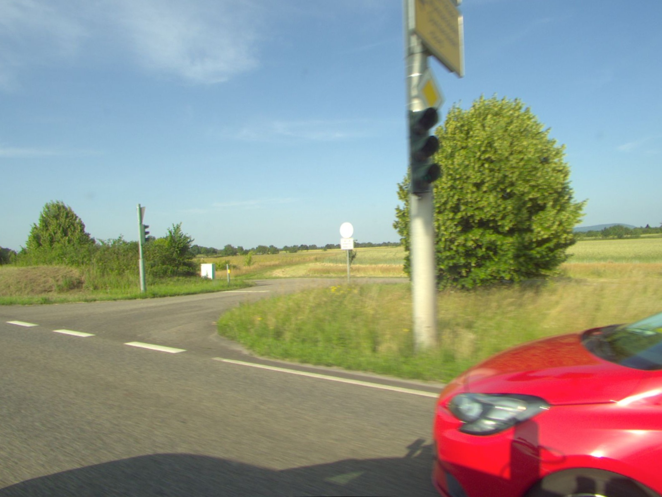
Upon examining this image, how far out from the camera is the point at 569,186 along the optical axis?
1464cm

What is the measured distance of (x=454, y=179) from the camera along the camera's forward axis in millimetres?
14011

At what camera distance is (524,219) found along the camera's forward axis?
42.5 ft

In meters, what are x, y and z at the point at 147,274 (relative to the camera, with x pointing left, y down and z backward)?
(10.34, 1.44, -23.22)

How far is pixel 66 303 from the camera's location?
1669 cm

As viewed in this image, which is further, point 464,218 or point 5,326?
point 464,218

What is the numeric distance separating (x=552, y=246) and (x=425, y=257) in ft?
29.0

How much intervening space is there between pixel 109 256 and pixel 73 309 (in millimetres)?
11198

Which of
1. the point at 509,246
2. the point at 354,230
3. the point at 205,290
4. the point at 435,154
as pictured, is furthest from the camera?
the point at 205,290

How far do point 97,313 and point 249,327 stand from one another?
23.5ft

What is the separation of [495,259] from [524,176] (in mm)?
2727

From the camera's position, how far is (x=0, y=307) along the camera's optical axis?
15.5 metres

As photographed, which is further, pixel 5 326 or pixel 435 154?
pixel 5 326

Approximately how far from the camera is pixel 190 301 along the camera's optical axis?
1541cm

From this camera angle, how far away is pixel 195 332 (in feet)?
29.2

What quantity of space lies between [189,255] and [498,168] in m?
21.0

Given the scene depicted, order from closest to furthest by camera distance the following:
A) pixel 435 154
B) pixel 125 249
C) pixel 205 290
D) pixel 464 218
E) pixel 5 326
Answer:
1. pixel 435 154
2. pixel 5 326
3. pixel 464 218
4. pixel 205 290
5. pixel 125 249

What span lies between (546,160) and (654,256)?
3235cm

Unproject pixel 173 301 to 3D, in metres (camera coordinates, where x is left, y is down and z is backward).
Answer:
(6.07, 1.98, -15.82)

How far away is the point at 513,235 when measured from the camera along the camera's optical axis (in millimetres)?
15381

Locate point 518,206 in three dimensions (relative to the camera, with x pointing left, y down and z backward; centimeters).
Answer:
(-600, -127, -1284)

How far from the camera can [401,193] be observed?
14427 mm

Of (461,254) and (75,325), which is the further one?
(461,254)
